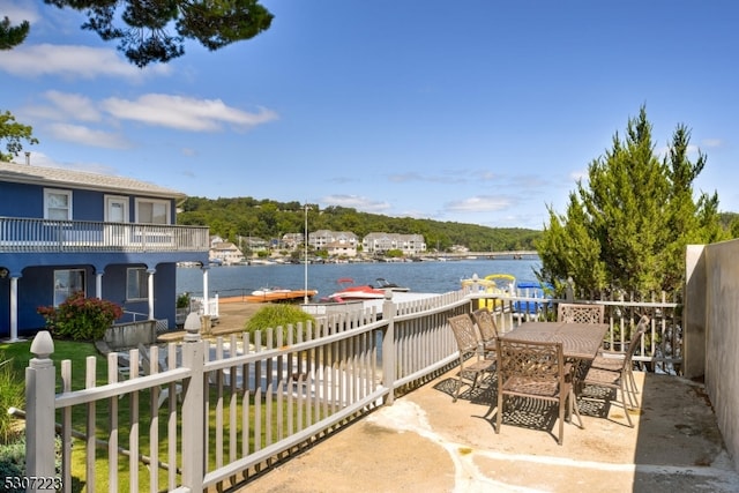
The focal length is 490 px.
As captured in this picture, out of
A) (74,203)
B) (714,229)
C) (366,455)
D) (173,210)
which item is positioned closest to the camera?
(366,455)

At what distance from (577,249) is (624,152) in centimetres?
197

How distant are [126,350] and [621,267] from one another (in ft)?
47.8

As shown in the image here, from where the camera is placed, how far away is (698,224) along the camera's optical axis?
29.5ft

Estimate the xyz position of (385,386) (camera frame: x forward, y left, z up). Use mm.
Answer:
(6250, -200, -1791)

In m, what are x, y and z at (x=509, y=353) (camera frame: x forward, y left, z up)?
(5.22, -1.50, -1.15)

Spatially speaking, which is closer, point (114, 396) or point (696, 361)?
point (114, 396)

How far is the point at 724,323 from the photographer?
555 centimetres

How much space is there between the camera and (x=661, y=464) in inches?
176

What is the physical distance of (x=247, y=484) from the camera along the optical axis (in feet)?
13.2

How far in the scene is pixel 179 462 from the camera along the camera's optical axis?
5.02 meters

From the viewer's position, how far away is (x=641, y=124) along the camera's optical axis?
9.44m

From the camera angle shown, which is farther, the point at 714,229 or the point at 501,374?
the point at 714,229

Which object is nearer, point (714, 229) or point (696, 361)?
point (696, 361)

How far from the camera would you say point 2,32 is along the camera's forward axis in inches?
276

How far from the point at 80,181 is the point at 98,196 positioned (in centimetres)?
115

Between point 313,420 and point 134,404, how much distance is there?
2.34 m

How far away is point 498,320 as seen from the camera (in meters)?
9.69

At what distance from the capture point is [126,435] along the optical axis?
6133 millimetres

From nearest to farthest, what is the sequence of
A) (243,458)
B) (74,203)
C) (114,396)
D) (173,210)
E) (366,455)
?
(114,396) < (243,458) < (366,455) < (74,203) < (173,210)

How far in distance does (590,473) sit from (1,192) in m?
19.2

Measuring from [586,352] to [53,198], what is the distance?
62.6ft

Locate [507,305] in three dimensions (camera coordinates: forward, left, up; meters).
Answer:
(10.02, -2.84, -1.21)
